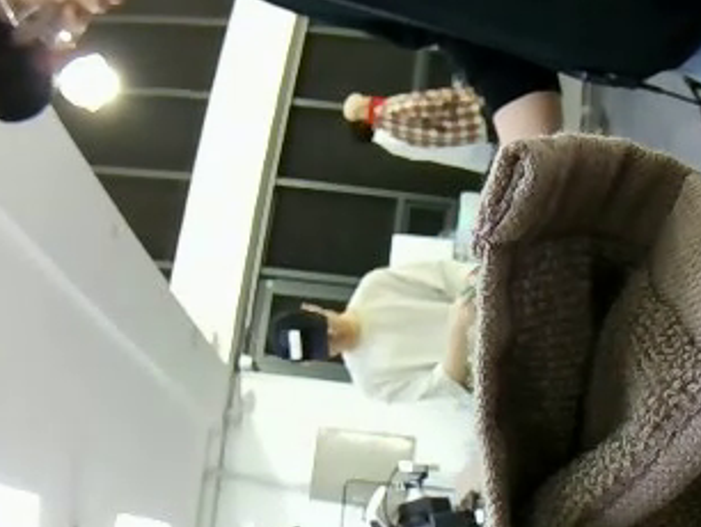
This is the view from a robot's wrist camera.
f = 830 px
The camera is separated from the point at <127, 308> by 4.0 m.
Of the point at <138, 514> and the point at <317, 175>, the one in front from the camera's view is the point at <138, 514>.
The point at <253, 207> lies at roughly 5.6 m from the camera.
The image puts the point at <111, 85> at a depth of 5.3 m.
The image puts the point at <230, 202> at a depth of 5.6 m.
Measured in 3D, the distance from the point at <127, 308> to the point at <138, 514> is 1.0 m.
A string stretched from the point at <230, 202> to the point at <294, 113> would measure 0.9 m.
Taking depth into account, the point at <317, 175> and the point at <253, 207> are 0.6 m apart.
